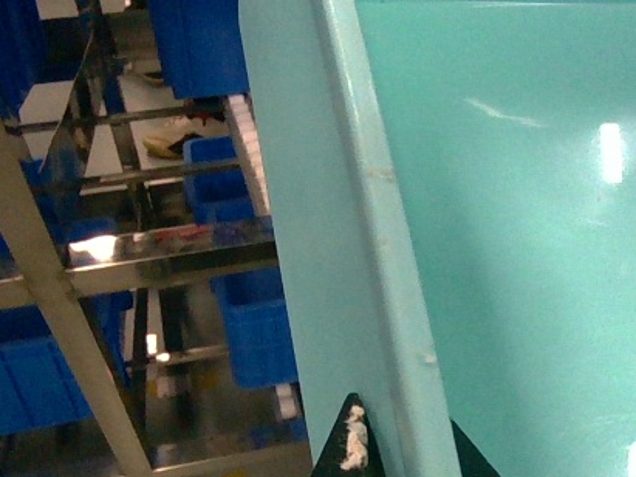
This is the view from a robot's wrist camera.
The steel shelf seen at [8, 203] has a depth from the camera of 523 mm.
Along the camera's viewing axis, point [517, 160] is 186 mm out.
From the camera's viewpoint, the farther of point [554, 267] and point [76, 257] is point [76, 257].
